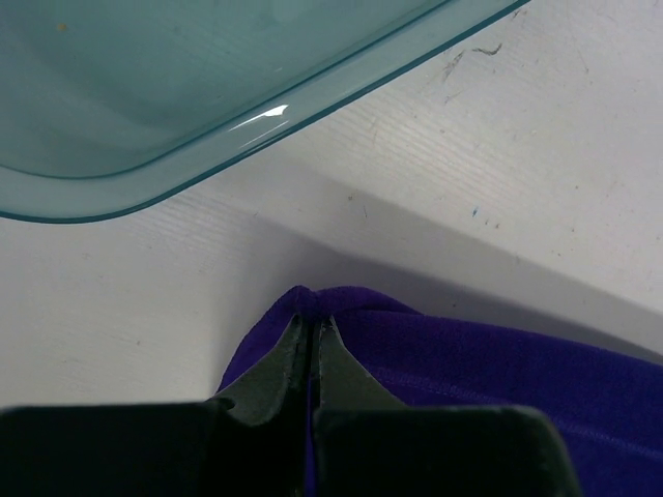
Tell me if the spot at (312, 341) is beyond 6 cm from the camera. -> yes
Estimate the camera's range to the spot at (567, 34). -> I'd estimate 22.1 cm.
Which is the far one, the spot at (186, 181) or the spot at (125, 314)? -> The spot at (125, 314), by depth.
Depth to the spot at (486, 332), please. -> Roughly 23.4 cm.
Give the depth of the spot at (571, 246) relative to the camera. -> I'd estimate 26.4 cm.
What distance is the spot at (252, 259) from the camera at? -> 24.2 cm, roughly.
